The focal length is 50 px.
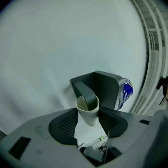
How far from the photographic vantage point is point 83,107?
0.100 metres

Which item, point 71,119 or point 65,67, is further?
point 65,67

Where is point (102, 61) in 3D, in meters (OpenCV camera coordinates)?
(0.064, -0.077, 0.154)

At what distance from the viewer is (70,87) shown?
0.149m

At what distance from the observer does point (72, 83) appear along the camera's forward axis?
0.143 m

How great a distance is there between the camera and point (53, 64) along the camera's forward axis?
110mm

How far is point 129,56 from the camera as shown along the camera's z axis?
0.634 ft

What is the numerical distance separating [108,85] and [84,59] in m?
0.095

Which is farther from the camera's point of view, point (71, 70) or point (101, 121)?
point (71, 70)

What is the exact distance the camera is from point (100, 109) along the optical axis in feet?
0.262

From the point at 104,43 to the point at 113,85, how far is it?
14.3cm

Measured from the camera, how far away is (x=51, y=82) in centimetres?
12.4

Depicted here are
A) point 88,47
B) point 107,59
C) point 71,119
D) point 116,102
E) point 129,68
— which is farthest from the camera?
point 129,68

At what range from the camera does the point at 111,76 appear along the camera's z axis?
0.096 meters

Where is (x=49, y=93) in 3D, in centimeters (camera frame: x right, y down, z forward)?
(-10.3, 3.0, 13.2)

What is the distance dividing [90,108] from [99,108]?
0.061ft

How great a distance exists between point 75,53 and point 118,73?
0.678ft

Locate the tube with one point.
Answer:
[88,110]
